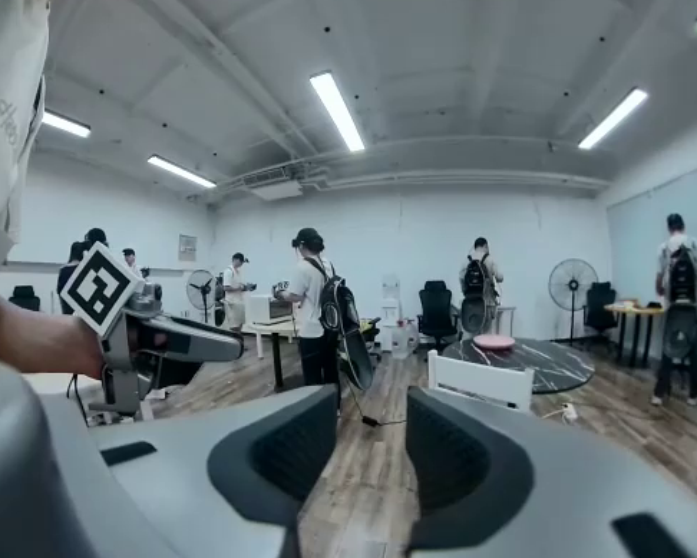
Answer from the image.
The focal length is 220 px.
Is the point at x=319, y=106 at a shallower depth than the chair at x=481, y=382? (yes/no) no
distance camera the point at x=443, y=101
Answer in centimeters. approximately 247.5 cm
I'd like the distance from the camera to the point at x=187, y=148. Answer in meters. approximately 3.024 m
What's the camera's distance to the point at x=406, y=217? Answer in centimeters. approximately 353.0 cm
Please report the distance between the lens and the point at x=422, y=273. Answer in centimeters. approximately 339.0 cm
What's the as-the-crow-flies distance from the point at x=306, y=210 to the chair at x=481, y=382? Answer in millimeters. approximately 4150 mm
